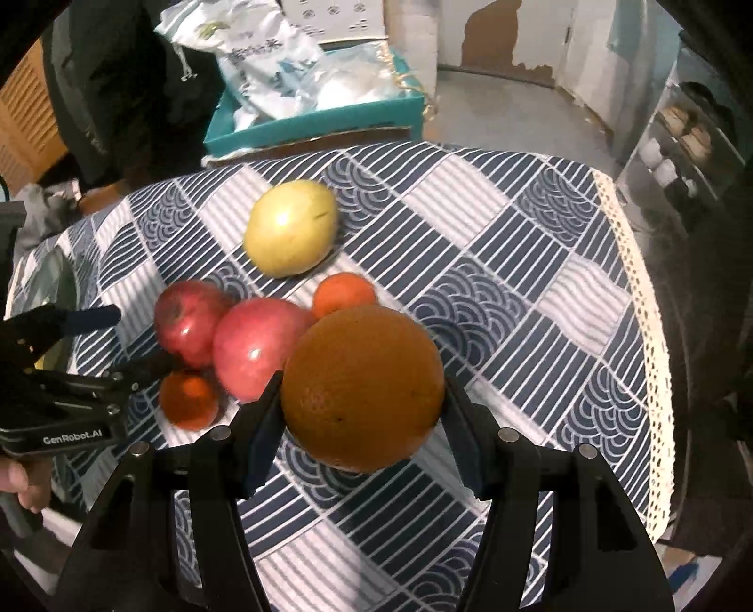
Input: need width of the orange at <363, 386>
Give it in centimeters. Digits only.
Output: 5.6
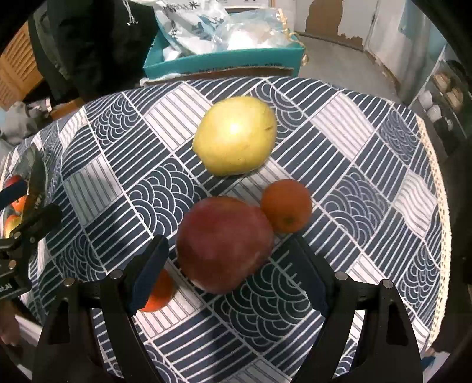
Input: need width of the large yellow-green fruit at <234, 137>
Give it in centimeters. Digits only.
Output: 7.3
